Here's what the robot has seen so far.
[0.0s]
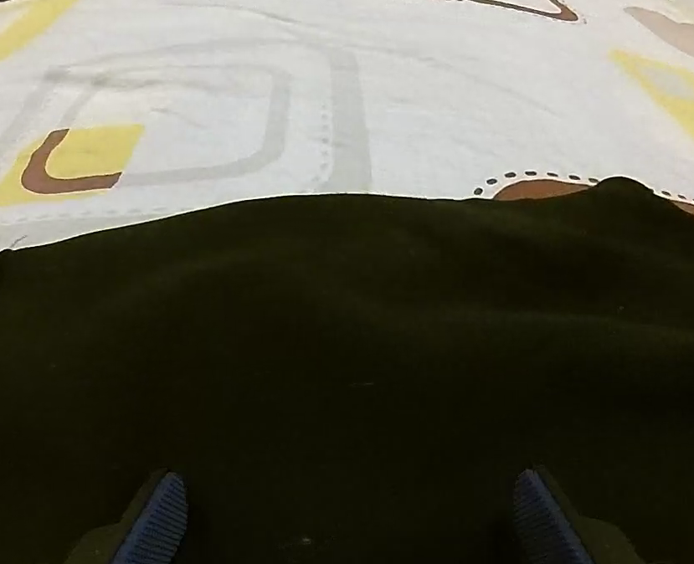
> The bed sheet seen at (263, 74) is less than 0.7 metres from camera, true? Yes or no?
Yes
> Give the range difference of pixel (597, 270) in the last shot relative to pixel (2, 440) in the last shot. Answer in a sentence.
Depth-wise, pixel (597, 270) in the last shot exceeds pixel (2, 440) in the last shot by 0.058 metres.
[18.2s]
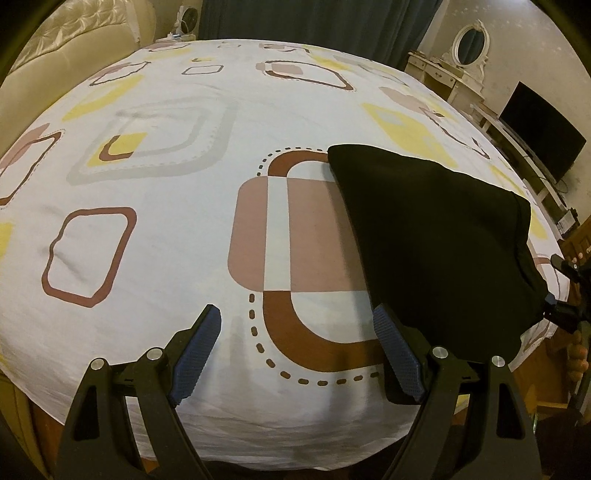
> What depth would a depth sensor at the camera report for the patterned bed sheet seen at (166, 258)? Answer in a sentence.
Relative to the camera, the patterned bed sheet seen at (166, 258) sits at a depth of 0.149 metres.
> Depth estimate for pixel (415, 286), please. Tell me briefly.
From the lens, pixel (415, 286) is about 0.140 metres away.
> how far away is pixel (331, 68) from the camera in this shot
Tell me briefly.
The range from the camera to pixel (331, 68) is 0.607 metres.
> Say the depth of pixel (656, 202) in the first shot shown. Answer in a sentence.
Pixel (656, 202) in the first shot shown appears at a camera distance of 0.212 metres.
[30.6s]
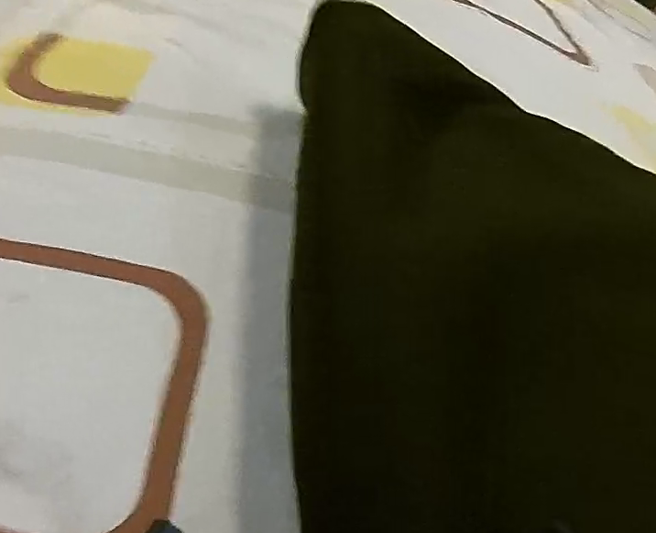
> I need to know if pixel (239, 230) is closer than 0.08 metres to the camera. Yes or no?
No
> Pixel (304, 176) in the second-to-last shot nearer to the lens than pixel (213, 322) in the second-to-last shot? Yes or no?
No
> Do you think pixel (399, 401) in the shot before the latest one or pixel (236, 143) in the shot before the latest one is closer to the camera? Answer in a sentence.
Looking at pixel (399, 401) in the shot before the latest one and pixel (236, 143) in the shot before the latest one, the camera sits closer to pixel (399, 401) in the shot before the latest one.
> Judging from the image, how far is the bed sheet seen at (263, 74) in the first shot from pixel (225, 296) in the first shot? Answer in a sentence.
A string stretched from the bed sheet seen at (263, 74) in the first shot to pixel (225, 296) in the first shot would measure 0.223 metres.
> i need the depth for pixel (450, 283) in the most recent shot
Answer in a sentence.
Pixel (450, 283) in the most recent shot sits 0.152 metres from the camera.
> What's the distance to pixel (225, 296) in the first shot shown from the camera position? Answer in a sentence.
The distance from the camera to pixel (225, 296) in the first shot shown is 0.154 metres.
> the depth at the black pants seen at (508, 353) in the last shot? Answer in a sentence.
Seen from the camera, the black pants seen at (508, 353) in the last shot lies at a depth of 0.150 metres.
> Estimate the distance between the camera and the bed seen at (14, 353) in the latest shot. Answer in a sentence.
Seen from the camera, the bed seen at (14, 353) in the latest shot lies at a depth of 0.140 metres.
